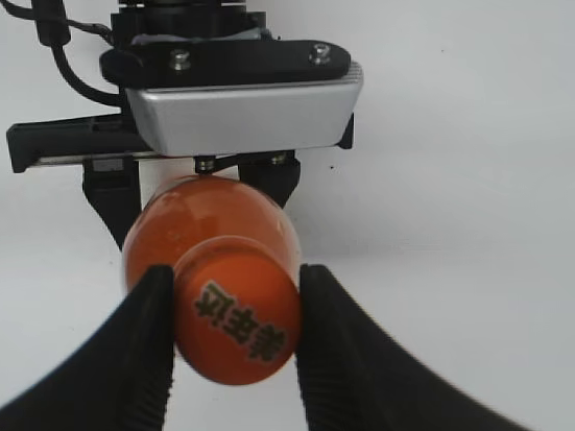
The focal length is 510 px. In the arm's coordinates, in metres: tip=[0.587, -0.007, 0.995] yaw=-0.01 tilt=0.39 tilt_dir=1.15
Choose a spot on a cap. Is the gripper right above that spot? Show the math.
Cap: at (236, 325)
Spot straight below the gripper: (238, 306)
Offset right in the picture ≈ -0.003 m
Offset up in the picture ≈ 0.000 m
Picture right, in the arm's axes = (cos(yaw), sin(yaw)) = (cos(-0.01), sin(-0.01)) = (1.000, -0.010)
Picture up, in the arm's axes = (-sin(yaw), cos(yaw)) = (0.010, 1.000)
Move = offset right · picture right + offset up · picture up = -0.003 · (1.000, -0.010) + 0.000 · (0.010, 1.000) = (-0.003, 0.000) m
New position = tip + move = (0.587, -0.007) + (-0.003, 0.000) = (0.584, -0.007) m
Length of the move = √((-0.003)² + 0.000²) = 0.003 m
Lined up (within 0.02 m)? 0.003 < 0.02, so yes
